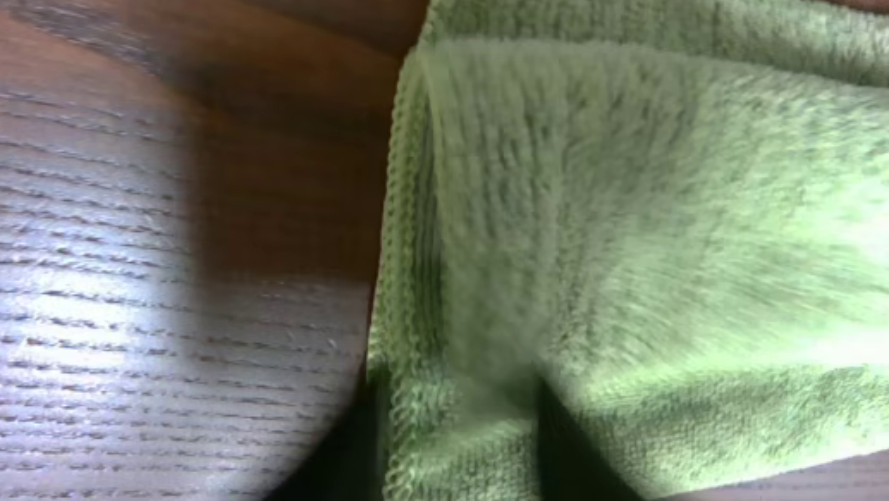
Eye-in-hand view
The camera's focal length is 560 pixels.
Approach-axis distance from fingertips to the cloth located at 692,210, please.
about 3.1 centimeters
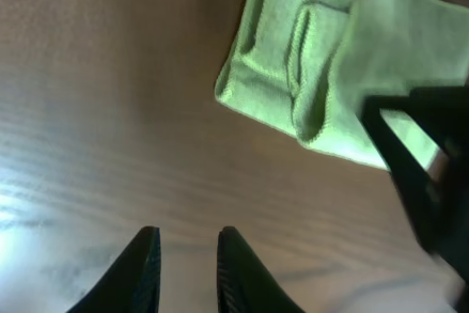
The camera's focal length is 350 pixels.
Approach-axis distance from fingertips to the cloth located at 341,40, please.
about 16.2 centimeters
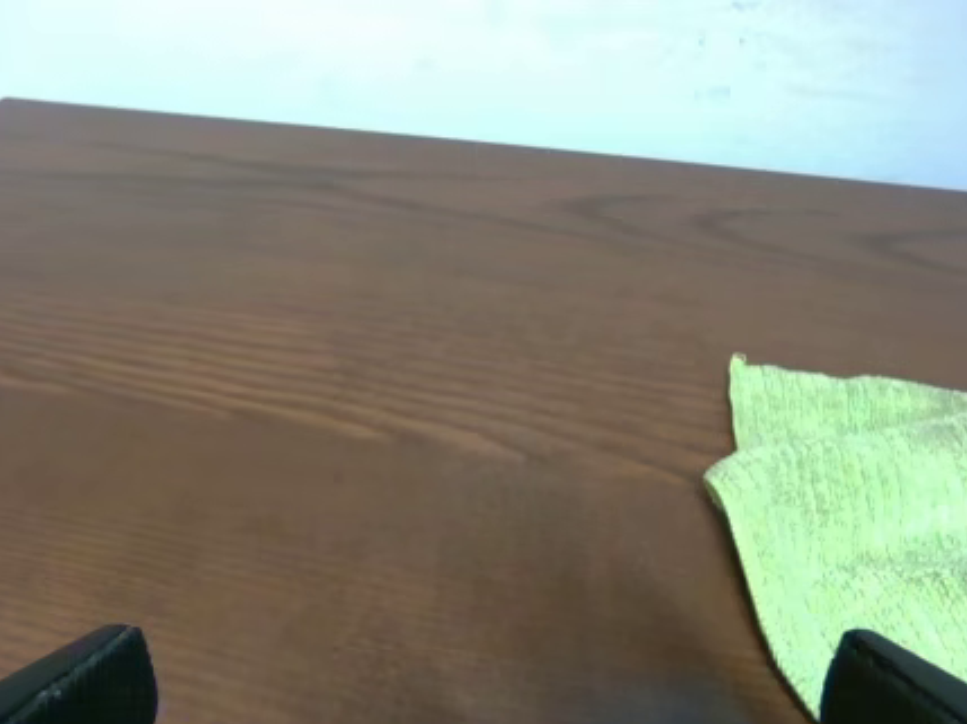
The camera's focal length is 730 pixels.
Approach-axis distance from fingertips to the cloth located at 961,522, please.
about 17.6 centimeters
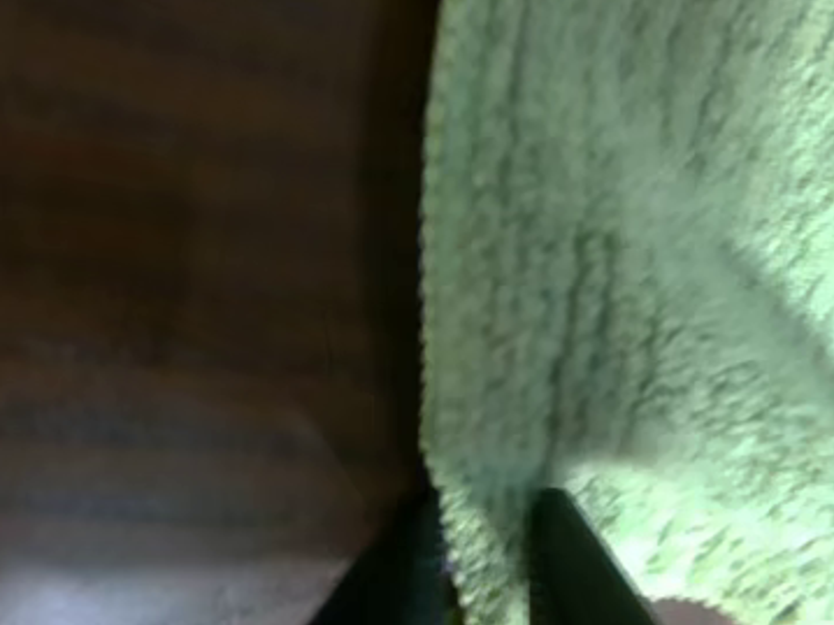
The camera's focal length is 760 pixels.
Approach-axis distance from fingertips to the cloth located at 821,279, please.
about 2.3 centimeters
